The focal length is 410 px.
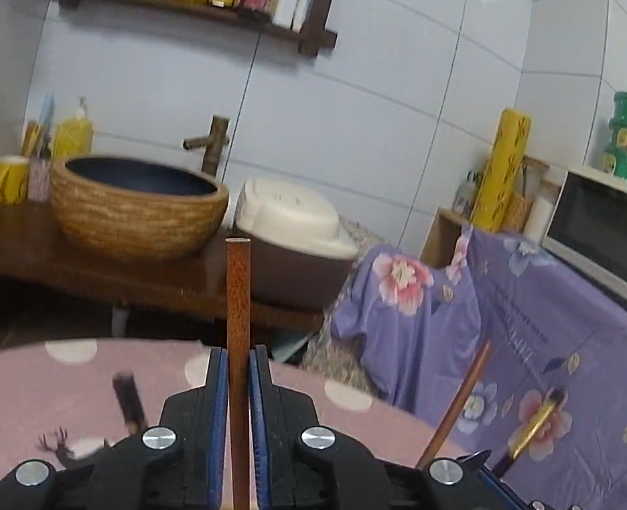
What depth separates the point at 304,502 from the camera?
0.066 m

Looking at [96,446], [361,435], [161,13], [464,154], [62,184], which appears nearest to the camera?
[96,446]

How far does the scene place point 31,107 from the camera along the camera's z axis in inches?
33.63

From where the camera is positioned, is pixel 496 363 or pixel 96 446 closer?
pixel 96 446

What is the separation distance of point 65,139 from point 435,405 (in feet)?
3.502

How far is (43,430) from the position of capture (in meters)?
0.303

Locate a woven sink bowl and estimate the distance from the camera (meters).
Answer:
(138, 207), 0.638 meters

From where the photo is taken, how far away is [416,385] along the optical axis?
775 millimetres

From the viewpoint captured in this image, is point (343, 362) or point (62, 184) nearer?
point (62, 184)

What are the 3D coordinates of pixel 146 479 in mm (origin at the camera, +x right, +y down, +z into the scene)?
(-29, 42, 63)

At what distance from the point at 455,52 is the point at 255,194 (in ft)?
2.867

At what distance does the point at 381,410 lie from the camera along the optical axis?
0.530 m

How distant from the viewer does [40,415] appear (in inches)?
12.42

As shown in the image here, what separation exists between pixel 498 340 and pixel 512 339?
4.5 cm

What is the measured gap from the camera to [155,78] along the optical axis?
0.936 m

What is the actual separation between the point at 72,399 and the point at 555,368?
85.2 centimetres

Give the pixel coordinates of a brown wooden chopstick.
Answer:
[238, 287]

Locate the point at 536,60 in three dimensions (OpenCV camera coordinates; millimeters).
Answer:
(788, -640, 1138)

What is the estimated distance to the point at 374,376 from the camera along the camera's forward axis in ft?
2.537

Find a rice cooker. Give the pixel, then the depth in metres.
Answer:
(292, 220), 0.667 metres
